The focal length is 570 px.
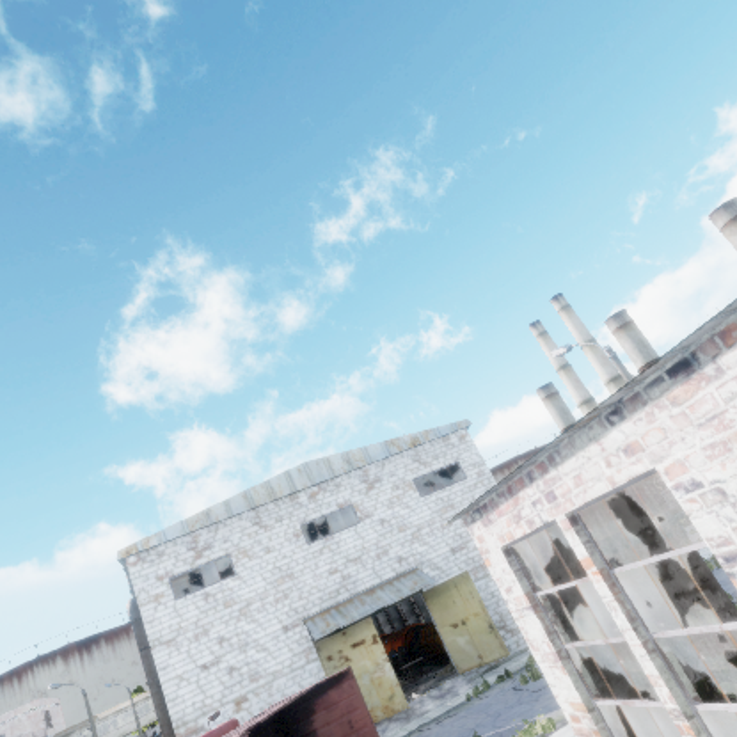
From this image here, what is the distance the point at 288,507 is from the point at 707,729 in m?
23.0

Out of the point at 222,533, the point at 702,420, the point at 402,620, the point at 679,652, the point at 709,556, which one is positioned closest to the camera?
the point at 702,420

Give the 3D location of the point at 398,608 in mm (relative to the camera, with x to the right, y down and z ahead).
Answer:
(2663, 22374, 51498)

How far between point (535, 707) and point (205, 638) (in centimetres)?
1429

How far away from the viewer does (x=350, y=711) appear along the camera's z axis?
58.1ft

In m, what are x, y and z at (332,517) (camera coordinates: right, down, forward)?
(-2.43, 10.07, 37.05)

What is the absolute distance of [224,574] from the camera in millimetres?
37947

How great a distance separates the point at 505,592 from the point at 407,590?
17789 mm

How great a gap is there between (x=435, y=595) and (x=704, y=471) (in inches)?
925

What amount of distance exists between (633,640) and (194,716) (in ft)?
72.2

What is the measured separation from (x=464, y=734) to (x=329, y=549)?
11.2m

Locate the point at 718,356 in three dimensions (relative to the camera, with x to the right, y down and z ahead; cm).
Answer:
(281, -7, 473)

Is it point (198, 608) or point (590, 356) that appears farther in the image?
point (590, 356)

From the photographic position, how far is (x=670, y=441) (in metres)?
5.37

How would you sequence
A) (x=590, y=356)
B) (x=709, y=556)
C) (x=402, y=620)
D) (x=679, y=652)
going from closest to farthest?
(x=679, y=652), (x=709, y=556), (x=402, y=620), (x=590, y=356)

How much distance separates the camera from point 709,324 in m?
4.47

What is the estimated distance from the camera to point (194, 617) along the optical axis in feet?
79.7

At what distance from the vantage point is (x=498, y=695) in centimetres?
2016

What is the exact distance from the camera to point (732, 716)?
7.15 meters

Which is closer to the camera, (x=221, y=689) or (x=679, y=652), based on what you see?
(x=679, y=652)

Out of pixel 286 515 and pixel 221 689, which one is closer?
pixel 221 689

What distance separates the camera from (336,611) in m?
25.2

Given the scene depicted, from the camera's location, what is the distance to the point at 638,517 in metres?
10.0
